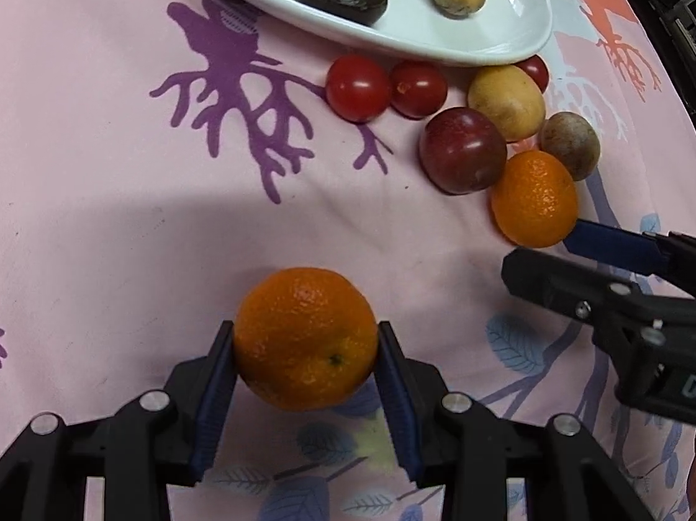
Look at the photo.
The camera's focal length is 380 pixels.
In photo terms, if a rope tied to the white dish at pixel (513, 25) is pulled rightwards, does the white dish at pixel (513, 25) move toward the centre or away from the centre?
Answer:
away from the centre
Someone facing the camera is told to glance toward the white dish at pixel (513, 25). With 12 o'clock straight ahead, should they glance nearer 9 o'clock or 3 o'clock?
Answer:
9 o'clock
